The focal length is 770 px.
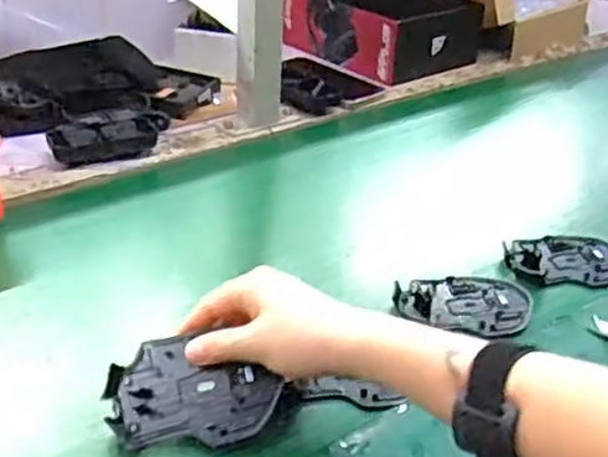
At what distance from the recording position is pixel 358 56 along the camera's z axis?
3.460ft

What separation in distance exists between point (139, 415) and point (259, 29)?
0.48m

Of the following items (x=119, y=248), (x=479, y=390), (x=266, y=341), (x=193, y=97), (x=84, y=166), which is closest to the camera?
(x=479, y=390)

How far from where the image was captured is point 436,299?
2.123ft

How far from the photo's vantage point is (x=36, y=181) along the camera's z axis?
761 mm

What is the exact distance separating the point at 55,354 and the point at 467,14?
733 millimetres

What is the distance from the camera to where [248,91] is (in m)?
0.87

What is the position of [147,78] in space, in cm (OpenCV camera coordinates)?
(-19.2, -18.5, 93.6)

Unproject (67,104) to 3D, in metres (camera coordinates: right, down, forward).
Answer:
(-0.269, -0.141, 0.864)

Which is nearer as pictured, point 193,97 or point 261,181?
point 261,181

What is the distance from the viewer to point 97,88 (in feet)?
2.91

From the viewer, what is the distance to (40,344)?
58.0 cm

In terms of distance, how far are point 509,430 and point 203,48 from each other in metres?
0.73

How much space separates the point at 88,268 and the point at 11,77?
15.28 inches

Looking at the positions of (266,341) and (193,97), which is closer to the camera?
(266,341)

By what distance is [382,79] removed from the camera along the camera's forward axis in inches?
40.58

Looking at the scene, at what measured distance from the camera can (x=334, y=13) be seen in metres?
1.10

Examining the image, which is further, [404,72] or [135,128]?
[404,72]

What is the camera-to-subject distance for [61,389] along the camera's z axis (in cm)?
53.9

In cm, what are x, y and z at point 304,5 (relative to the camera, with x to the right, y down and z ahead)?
(0.0, -33.2, 113.3)

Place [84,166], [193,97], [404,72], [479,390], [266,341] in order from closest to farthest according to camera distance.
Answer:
1. [479,390]
2. [266,341]
3. [84,166]
4. [193,97]
5. [404,72]

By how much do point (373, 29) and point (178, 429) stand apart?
68.4cm
